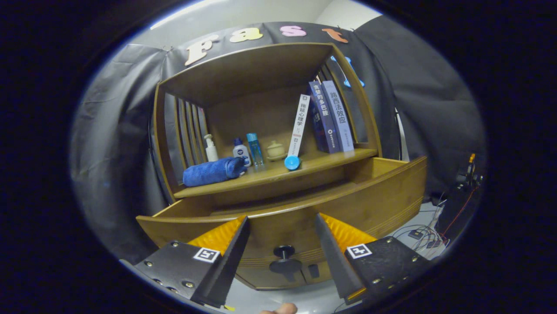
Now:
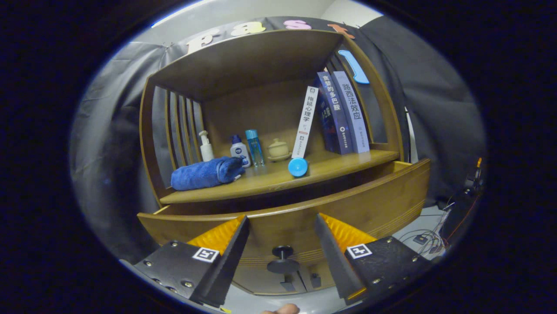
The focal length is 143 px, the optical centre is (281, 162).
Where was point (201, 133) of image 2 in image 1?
[206, 136]
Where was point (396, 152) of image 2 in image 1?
[374, 150]
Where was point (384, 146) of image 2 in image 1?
[365, 145]
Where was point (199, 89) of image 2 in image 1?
[202, 96]
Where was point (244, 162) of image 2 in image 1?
[246, 162]
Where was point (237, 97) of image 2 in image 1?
[237, 104]
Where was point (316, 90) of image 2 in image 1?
[308, 97]
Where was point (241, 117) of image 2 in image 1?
[242, 122]
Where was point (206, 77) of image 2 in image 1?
[211, 86]
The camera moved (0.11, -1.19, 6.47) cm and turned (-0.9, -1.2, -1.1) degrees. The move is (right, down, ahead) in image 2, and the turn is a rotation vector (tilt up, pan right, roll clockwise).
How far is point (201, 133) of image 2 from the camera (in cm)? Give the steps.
Match in image 1: (206, 136)
Lens distortion: too large to triangulate
Estimated depth ≈ 44.7 cm
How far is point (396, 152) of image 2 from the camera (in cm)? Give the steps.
Match in image 1: (374, 150)
Lens distortion: too large to triangulate
Estimated depth ≈ 21.4 cm
